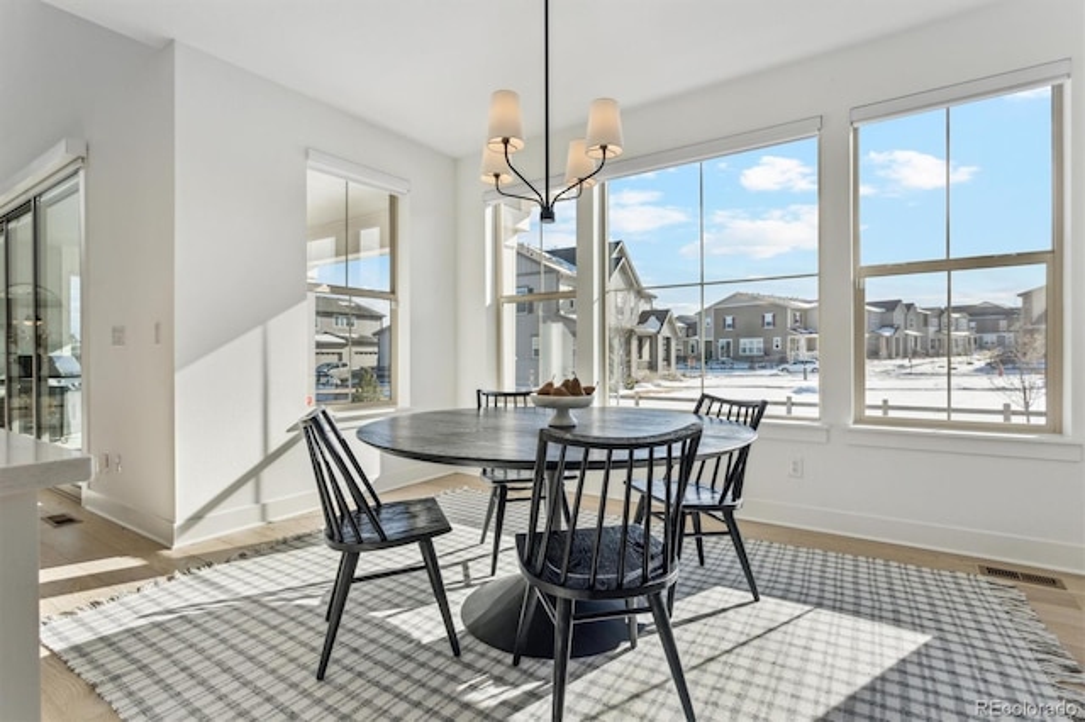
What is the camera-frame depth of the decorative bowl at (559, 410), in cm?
218.2
